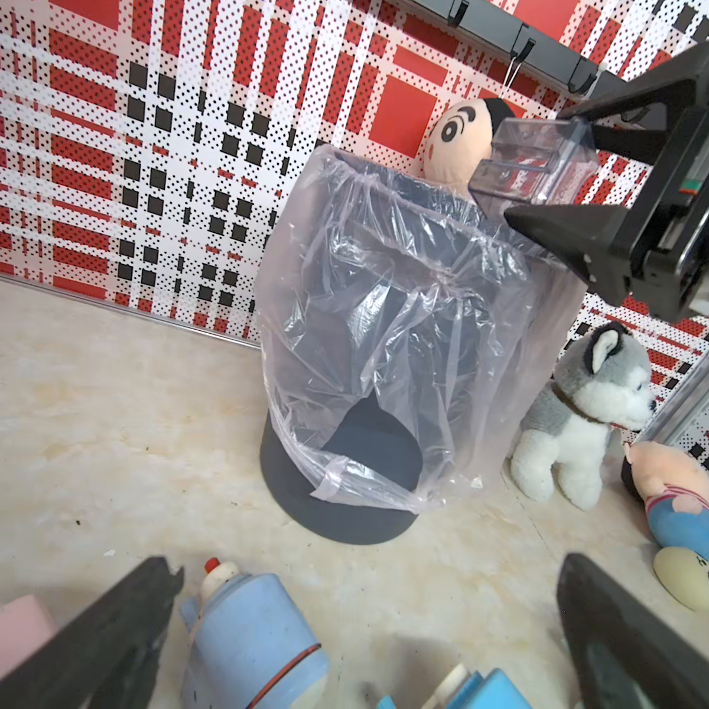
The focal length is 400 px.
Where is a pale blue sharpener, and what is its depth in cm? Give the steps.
Location: (248, 639)
Endpoints: (188, 633), (313, 633)
Size in the image = 313 - 188 = 125 px
Actual size ~ 6.9 cm
Distance = focal length * actual size / size in the image = 400 * 6.9 / 125 = 22.1 cm
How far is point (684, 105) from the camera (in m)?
0.192
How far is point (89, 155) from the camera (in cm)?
49.8
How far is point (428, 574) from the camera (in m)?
0.385
